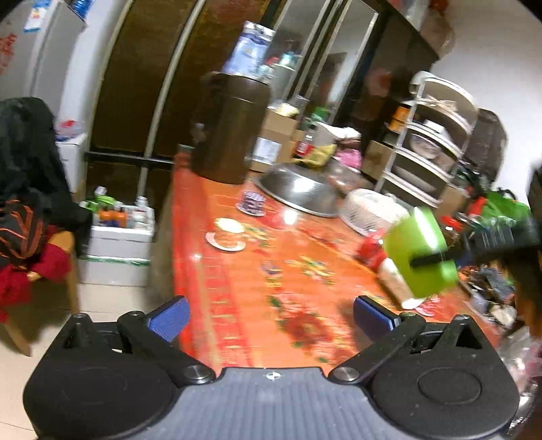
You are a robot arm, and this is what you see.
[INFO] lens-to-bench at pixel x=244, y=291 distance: 11.4 inches
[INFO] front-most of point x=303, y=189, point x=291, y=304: point x=291, y=304
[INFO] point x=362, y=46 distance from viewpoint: 41.7 inches
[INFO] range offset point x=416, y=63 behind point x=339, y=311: 35.3 inches
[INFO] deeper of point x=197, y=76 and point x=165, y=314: point x=197, y=76
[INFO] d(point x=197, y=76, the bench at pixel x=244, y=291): 41.2 inches
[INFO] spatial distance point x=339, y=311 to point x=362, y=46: 58.1 inches
